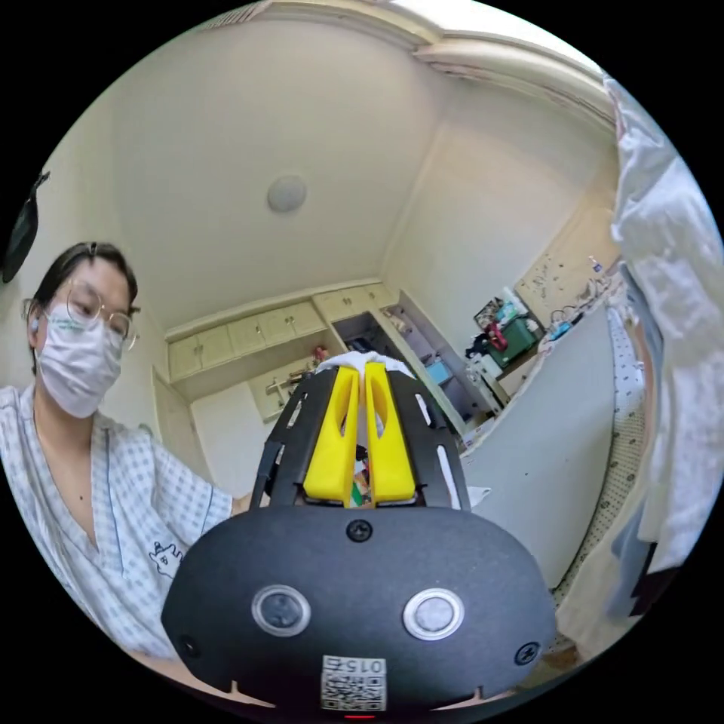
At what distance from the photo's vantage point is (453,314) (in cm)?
343.2

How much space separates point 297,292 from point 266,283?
65.3 centimetres

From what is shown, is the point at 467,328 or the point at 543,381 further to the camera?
the point at 467,328

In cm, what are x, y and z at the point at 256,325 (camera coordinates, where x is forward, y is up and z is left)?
(333.1, 73.4, 184.1)

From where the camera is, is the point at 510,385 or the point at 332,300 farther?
the point at 332,300

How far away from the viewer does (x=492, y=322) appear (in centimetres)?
262.6

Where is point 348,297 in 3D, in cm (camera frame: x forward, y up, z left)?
(405.8, 139.3, 30.9)

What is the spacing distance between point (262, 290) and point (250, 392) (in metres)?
1.77

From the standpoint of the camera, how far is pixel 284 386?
139.33 inches

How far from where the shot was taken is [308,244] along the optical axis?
3.03 m

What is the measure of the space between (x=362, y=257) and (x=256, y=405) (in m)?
3.36

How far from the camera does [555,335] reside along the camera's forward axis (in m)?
1.65

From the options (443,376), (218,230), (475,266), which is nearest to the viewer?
(218,230)

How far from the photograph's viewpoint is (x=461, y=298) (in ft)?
10.46

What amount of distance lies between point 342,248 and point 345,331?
1.54 meters

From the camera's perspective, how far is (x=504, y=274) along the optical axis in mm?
2467

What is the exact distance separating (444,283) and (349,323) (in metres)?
1.84

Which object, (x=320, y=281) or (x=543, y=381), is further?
(x=320, y=281)

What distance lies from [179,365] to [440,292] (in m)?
4.46

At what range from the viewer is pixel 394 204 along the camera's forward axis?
3.07m

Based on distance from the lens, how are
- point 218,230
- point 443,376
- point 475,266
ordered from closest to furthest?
point 218,230
point 475,266
point 443,376

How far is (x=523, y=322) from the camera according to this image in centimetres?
225.2

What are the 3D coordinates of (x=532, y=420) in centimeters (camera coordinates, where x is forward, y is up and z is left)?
(70.5, -21.2, -69.1)
